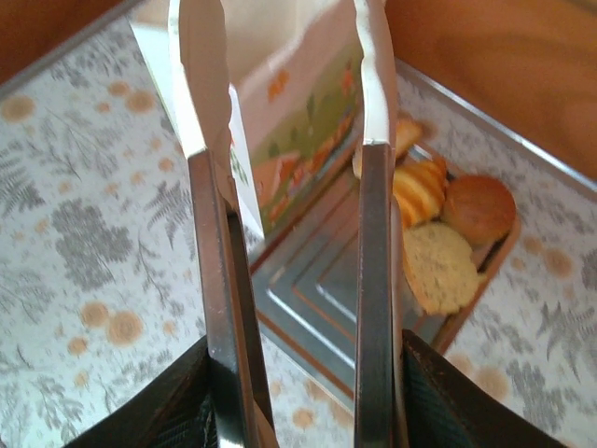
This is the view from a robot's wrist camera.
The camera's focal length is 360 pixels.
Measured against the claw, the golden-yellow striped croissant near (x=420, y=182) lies right.
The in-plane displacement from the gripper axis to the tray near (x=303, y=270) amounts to 0.2 centimeters to the right and 18.7 centimeters down.
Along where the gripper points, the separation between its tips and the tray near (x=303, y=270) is 31.9 centimeters.
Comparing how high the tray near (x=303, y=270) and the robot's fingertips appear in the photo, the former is higher.
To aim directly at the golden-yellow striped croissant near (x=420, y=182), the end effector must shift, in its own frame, down.
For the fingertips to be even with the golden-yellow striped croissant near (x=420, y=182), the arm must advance 36.7 centimeters.
